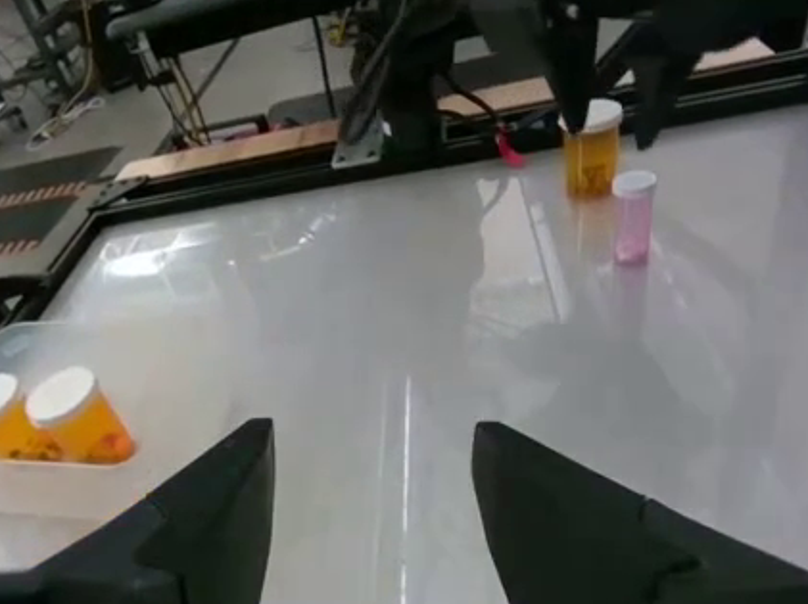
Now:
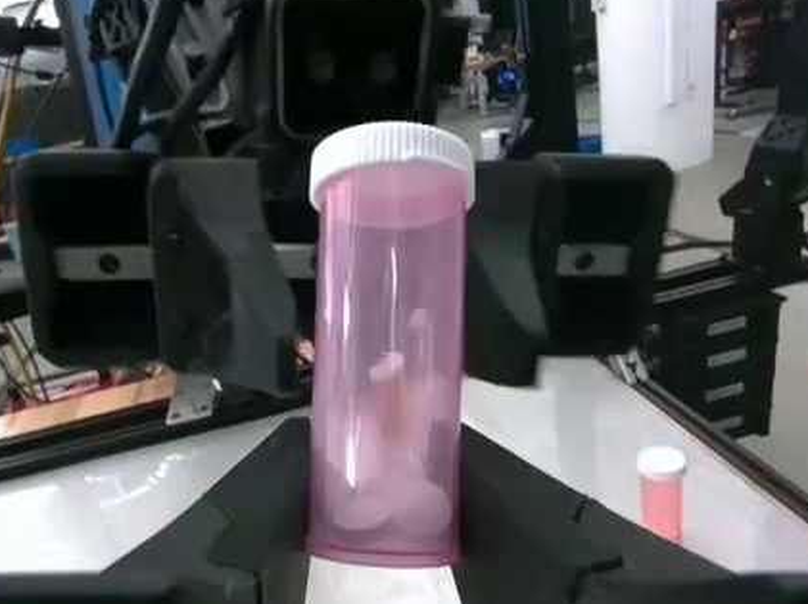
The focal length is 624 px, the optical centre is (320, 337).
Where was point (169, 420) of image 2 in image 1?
[335, 164]
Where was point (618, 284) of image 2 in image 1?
moved
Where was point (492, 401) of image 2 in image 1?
[707, 170]
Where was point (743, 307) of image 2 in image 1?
out of view
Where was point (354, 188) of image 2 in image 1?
out of view
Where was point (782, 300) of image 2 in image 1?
out of view
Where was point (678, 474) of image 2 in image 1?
out of view
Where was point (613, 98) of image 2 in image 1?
out of view
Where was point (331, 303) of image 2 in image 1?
moved
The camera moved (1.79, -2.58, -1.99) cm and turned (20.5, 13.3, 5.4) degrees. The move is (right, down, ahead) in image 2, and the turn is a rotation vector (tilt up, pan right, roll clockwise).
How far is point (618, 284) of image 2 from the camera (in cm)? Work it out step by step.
In image 1: it moved, so can't triangulate
Depth by eye ≈ 17.8 cm
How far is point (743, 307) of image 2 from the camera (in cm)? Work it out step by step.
In image 1: out of view, so can't triangulate
Depth by eye ≈ 70.1 cm
